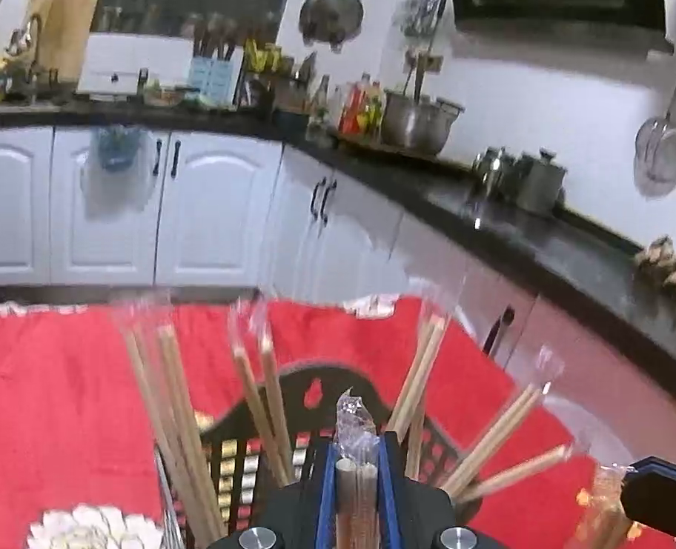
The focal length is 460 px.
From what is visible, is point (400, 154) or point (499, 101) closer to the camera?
point (400, 154)

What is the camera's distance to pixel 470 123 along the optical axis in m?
1.57

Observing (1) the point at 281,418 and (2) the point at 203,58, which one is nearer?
(1) the point at 281,418

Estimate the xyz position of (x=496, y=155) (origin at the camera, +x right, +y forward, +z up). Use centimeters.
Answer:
(44.1, 120.8, 34.7)

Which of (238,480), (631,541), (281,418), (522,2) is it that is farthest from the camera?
(522,2)

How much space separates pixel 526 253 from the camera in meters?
0.62

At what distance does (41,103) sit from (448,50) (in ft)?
5.36

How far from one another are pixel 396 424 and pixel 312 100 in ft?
6.44

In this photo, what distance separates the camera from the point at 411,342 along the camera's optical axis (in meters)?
0.62

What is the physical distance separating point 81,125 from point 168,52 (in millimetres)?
698

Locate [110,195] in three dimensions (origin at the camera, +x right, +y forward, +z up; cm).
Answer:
(-78.8, 144.6, 29.8)

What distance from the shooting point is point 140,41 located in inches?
67.74

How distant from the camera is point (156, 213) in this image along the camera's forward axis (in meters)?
1.54

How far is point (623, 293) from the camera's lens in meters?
0.58

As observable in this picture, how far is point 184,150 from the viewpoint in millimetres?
1491

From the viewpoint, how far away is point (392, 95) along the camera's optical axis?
4.529 feet

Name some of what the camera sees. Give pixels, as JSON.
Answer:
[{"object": "black countertop", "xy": [610, 259]}]

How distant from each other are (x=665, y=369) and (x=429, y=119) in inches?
43.48
